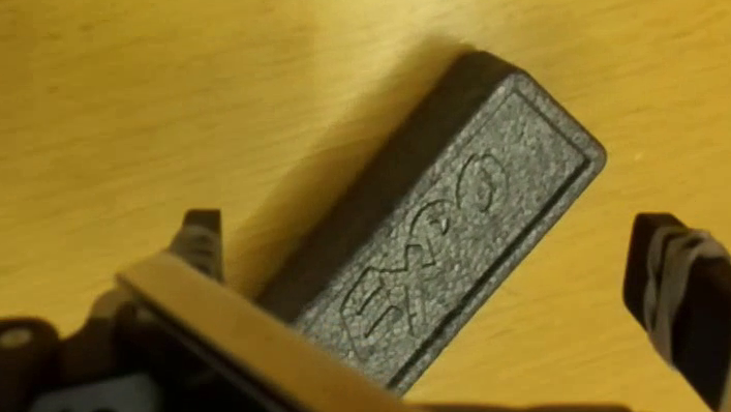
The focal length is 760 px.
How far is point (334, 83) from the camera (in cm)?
23.8
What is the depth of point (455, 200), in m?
0.231
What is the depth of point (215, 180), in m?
0.239
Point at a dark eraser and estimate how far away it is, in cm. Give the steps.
Position in the image: (481, 170)
Opposite edges: (366, 166), (501, 281)
Apparent span = √((501 − 366)² + (281 − 166)²) = 177 px
Physical span ≈ 5.6 cm
Depth = focal length × physical span / apparent span = 760 × 5.6 / 177 = 24.0 cm
